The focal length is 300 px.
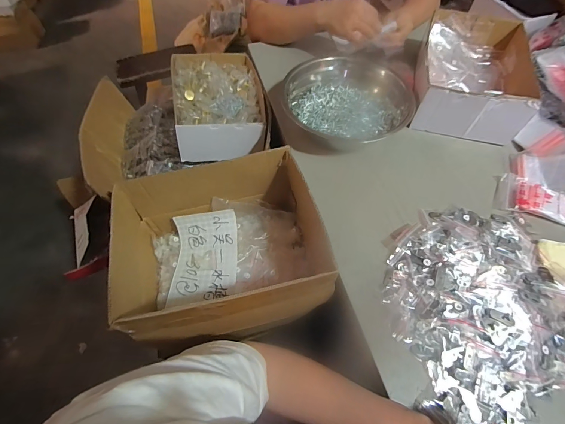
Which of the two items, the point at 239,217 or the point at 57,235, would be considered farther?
the point at 57,235

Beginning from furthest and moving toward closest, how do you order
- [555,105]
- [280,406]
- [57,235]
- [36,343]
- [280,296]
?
1. [57,235]
2. [36,343]
3. [555,105]
4. [280,296]
5. [280,406]

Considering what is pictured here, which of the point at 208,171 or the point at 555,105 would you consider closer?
the point at 208,171

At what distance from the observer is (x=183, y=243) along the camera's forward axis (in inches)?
24.07

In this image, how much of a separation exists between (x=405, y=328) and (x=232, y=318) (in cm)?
26.0

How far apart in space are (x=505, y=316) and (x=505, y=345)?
1.41 inches

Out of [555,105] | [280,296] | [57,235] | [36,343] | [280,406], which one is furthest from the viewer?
[57,235]

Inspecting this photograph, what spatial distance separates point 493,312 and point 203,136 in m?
0.57

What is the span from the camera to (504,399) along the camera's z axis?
1.192 feet

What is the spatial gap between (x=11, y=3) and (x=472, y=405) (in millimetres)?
2865

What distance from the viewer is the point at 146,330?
406 mm

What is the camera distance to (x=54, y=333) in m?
1.17

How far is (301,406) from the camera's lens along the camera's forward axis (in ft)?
1.17

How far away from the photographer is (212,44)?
204.3 centimetres

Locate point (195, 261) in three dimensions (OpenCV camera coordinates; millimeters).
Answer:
(-172, 98, 586)

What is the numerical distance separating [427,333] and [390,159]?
0.32m

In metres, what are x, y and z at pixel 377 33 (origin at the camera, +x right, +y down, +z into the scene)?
(0.208, -0.392, 0.652)

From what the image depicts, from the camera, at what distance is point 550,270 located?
0.45 m

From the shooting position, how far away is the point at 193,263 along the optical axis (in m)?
0.59

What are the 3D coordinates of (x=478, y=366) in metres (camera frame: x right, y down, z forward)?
(0.248, 0.195, 0.376)

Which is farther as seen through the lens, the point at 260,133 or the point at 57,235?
the point at 57,235

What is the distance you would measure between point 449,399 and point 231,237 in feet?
1.38

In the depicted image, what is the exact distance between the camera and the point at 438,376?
381mm
